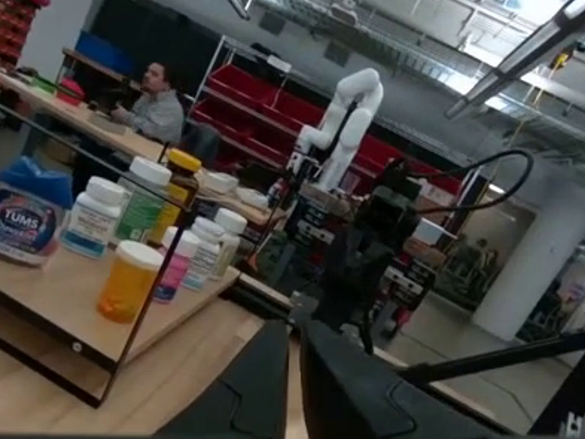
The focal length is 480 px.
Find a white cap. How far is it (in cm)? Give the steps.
Position in the image: (136, 252)
Edges: (118, 244), (159, 265)
Size in pixels = sqrt((159 - 118)**2 + (265 - 244)**2) = 46 px
True size ~ 4.1 cm
Depth = focal length * true size / size in pixels = 480 * 4.1 / 46 = 42.8 cm
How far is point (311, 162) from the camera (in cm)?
247.5
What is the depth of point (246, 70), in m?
4.366
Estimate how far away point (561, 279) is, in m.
4.635
